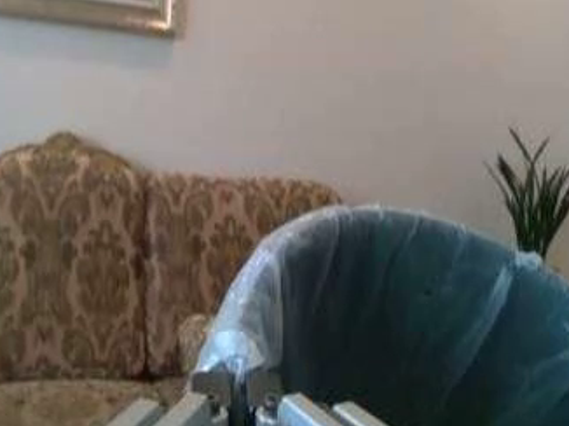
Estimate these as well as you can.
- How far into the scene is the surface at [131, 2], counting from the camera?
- about 83.6 in
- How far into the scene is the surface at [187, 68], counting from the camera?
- about 87.8 in
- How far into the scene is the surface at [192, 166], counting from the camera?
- about 88.6 in
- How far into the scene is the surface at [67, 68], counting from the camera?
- about 80.4 in
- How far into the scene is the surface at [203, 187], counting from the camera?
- about 77.8 in
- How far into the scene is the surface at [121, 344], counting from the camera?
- about 70.2 in
